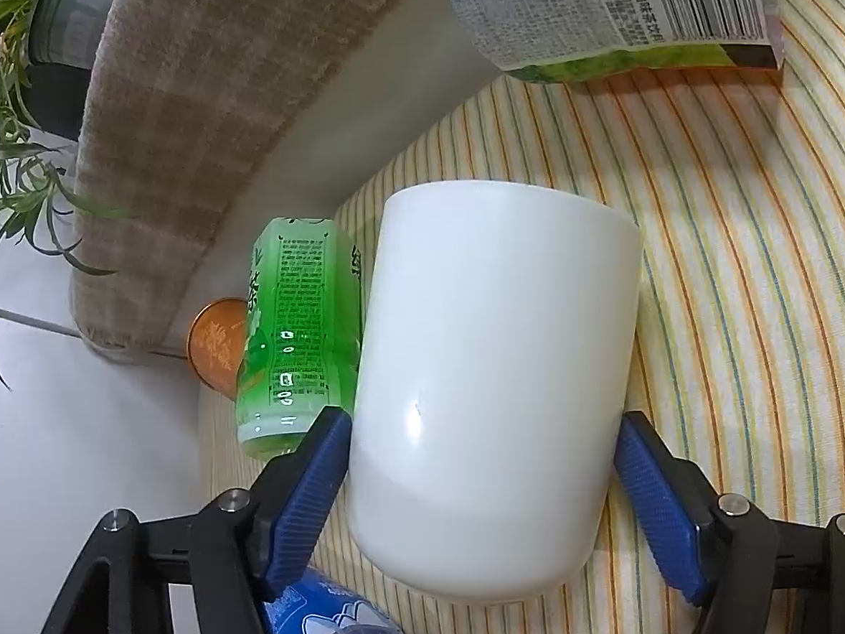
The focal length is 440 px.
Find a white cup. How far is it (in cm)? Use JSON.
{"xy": [504, 293], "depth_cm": 8.5}
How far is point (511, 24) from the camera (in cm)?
11.4
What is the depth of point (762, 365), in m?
0.100
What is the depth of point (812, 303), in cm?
9.3
